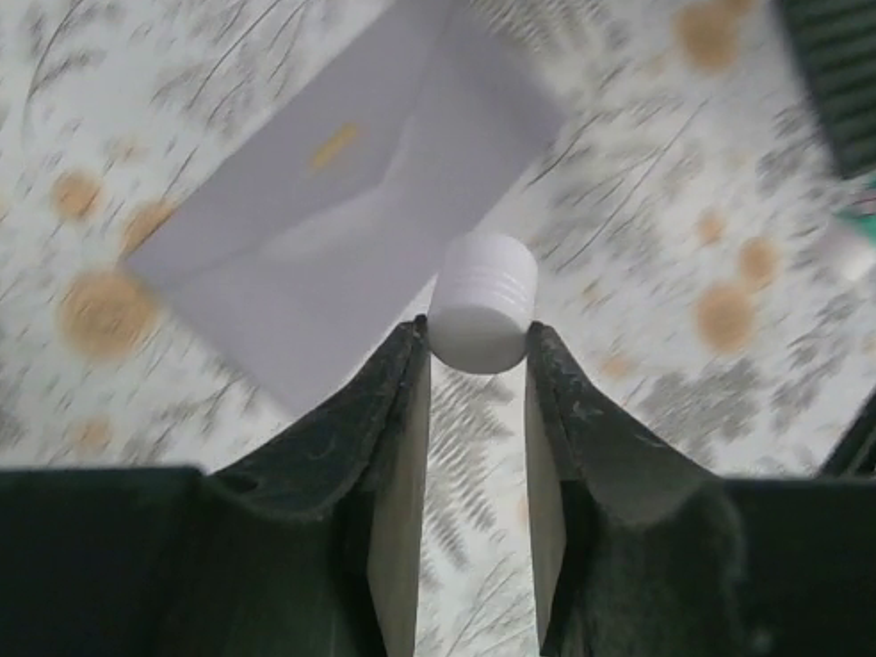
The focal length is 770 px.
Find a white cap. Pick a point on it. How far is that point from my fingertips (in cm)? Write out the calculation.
Where the fingertips would meet: at (476, 341), depth: about 14.9 cm
White cap: at (481, 303), depth: about 13.7 cm
Forward = object depth - fingertip depth = 13.7 - 14.9 = -1.2 cm
Right of the fingertips: about 0.1 cm
Down from the fingertips: about -0.8 cm
Distance = sqrt(forward^2 + right^2 + down^2) = sqrt((-1.2)^2 + 0.1^2 + (-0.8)^2) = 1.4 cm
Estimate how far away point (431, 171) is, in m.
0.40
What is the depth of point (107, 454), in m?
0.33
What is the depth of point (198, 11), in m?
0.37
